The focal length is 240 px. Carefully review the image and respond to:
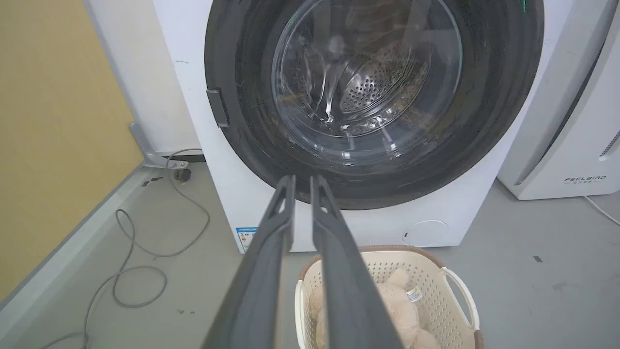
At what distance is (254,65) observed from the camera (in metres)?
0.369

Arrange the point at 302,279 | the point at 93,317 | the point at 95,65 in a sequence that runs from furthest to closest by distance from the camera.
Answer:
the point at 95,65, the point at 93,317, the point at 302,279

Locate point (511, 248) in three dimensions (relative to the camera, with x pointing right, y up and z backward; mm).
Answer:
(582, -228, -645)

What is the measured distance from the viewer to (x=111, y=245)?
0.769 metres

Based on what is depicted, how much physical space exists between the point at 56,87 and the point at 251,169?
72.2 cm

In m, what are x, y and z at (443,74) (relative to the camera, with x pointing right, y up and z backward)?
(0.229, 0.157, -0.387)

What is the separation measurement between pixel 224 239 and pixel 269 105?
20.24 inches

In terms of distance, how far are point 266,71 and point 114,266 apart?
2.505ft

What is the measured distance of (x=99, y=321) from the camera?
1.871 ft

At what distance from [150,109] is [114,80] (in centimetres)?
15.7

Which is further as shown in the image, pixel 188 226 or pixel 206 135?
pixel 188 226

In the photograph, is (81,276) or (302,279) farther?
(81,276)

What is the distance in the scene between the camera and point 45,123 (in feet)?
2.121

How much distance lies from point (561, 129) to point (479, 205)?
37.3 cm

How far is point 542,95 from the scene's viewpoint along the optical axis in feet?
2.110

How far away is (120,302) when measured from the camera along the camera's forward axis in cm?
60.7

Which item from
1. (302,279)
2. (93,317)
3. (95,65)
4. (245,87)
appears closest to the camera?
(245,87)

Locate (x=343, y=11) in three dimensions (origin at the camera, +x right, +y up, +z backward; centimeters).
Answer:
(5.6, 23.9, -35.3)

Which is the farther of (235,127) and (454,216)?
(454,216)

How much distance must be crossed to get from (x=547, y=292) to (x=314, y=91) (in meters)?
0.738

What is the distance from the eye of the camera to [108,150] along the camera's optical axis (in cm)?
85.5

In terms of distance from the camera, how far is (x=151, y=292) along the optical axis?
62.8 centimetres

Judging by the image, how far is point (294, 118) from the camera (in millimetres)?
449
